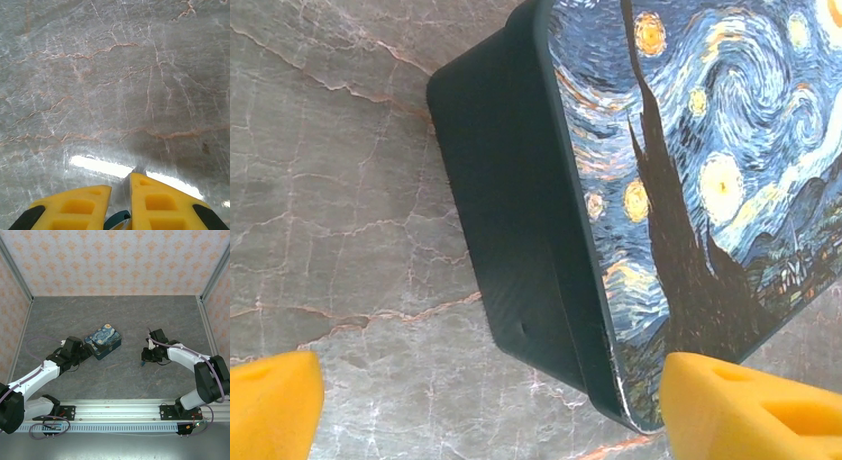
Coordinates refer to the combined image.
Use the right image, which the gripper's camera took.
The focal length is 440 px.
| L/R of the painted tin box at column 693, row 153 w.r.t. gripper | right |
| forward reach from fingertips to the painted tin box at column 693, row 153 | 6 cm |
